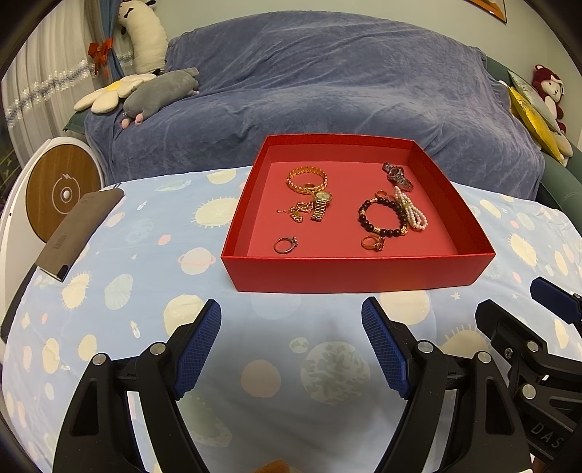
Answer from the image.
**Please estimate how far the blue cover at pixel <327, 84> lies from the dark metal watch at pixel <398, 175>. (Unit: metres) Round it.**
Estimated: 0.78 m.

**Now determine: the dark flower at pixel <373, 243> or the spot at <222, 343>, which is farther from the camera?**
The dark flower at pixel <373, 243> is further.

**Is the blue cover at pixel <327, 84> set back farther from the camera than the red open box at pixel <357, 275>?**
Yes.

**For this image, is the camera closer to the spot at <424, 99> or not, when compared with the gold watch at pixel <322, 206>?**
No.

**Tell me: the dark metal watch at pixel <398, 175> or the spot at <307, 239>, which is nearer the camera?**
The spot at <307, 239>, by the look of it.

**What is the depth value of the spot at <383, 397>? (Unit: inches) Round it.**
I'd say 5 in.

